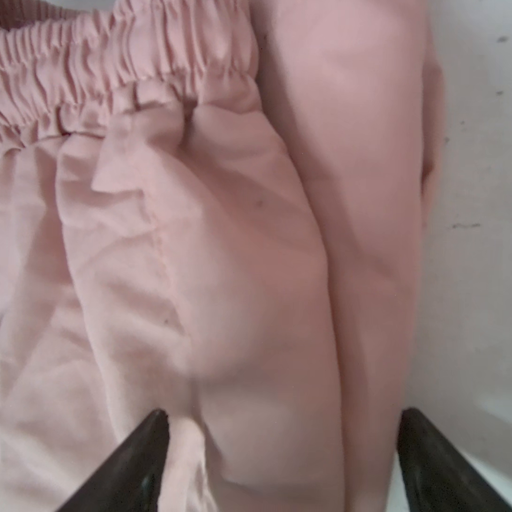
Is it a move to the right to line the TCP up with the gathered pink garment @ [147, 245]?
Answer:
no
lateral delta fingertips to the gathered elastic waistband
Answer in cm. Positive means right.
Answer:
-8.2
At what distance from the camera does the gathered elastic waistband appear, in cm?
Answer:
10.8
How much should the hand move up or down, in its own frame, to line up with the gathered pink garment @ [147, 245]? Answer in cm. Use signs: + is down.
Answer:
-4.3
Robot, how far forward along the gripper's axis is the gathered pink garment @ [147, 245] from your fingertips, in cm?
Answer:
2.8
